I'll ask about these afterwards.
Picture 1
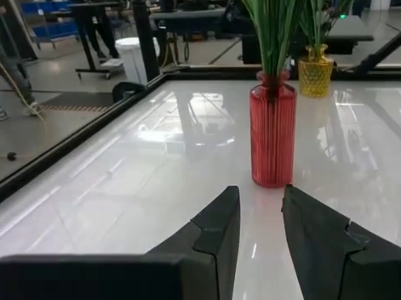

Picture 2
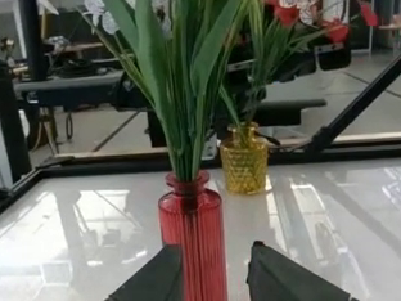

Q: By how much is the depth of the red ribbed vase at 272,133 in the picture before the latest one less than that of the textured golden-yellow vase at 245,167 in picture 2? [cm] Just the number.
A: 31.7
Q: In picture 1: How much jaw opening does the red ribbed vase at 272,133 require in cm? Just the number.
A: 4.8
